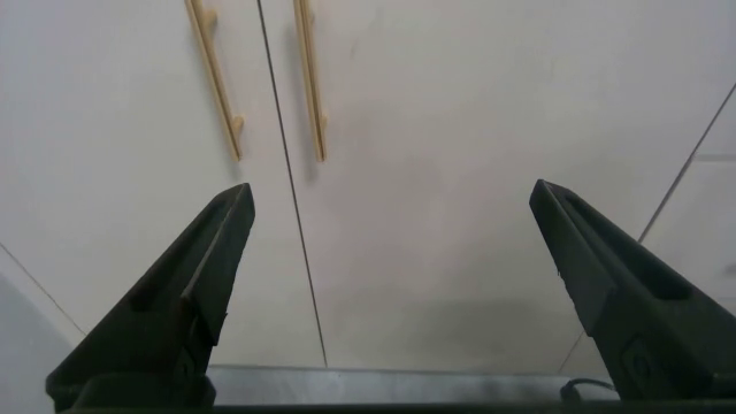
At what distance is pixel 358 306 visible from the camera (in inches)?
20.95

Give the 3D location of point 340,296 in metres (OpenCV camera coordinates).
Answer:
(-0.038, 0.114, 0.516)

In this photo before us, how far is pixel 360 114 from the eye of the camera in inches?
12.81

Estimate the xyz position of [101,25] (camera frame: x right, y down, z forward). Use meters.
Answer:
(-0.204, -0.144, 0.279)

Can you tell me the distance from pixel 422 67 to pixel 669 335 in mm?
263

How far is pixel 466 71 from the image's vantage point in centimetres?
29.7

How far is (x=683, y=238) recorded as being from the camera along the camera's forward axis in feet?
1.378

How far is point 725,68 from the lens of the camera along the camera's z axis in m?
0.289

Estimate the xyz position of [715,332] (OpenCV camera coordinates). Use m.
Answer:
(0.068, 0.023, 0.072)

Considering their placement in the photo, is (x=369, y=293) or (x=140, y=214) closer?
(x=140, y=214)

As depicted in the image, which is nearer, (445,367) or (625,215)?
(625,215)

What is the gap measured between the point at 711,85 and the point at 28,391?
91.8 centimetres

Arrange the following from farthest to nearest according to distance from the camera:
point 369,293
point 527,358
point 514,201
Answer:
1. point 527,358
2. point 369,293
3. point 514,201

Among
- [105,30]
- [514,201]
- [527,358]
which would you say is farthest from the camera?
[527,358]

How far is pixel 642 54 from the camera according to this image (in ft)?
0.928

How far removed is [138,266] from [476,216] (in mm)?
436

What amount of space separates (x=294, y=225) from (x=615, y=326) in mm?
365

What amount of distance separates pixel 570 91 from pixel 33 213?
58.0 cm

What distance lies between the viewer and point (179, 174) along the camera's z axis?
14.88 inches

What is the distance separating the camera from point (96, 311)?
0.568m

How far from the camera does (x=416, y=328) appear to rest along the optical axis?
57.0 centimetres

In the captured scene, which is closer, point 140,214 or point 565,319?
point 140,214

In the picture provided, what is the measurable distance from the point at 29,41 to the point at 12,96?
66 mm
